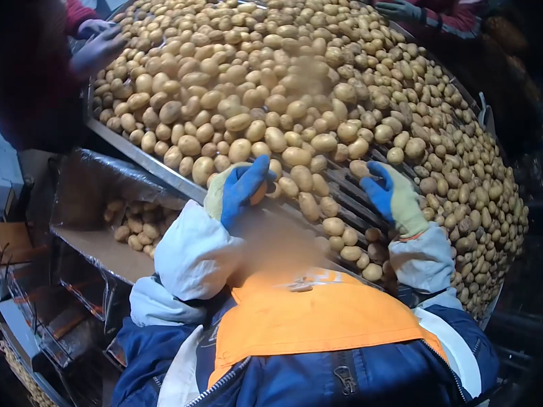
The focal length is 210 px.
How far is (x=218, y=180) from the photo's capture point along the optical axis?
0.299 m

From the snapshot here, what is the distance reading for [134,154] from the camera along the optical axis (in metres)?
0.374

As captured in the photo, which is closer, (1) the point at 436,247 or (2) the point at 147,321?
(2) the point at 147,321

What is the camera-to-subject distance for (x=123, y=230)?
56.7cm

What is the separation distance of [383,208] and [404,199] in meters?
0.042

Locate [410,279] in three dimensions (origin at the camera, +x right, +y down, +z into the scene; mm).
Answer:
(244, 134, 289)

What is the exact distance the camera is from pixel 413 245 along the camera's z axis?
27.0 cm

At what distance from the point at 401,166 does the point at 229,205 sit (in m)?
0.517

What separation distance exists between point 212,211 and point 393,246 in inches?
12.14

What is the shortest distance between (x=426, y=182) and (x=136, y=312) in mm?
730

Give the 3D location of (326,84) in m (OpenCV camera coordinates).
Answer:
(0.135, -0.287, 0.435)

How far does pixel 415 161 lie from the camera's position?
48.3 centimetres

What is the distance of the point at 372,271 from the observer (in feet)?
1.420

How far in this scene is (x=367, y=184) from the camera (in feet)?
1.177

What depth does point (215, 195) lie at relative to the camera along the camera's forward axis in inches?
11.18

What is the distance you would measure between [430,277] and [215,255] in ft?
1.121

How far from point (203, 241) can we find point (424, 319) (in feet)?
1.030

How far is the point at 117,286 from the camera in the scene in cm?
47.7

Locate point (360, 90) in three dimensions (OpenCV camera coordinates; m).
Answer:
(0.227, -0.283, 0.433)
